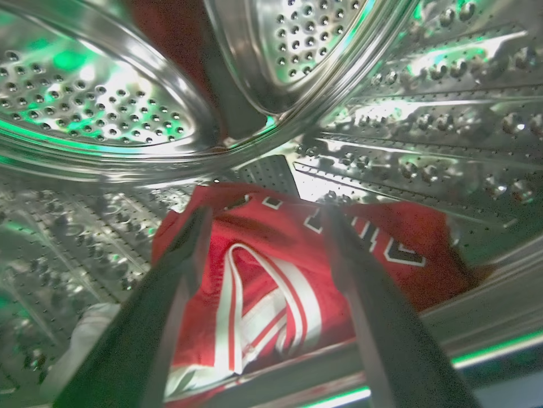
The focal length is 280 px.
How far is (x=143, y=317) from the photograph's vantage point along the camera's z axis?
6.6cm

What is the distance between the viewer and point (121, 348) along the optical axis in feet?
0.197

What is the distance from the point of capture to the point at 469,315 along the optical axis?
12.2 centimetres

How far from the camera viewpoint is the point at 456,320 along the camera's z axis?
0.124m

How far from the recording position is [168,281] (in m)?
0.075
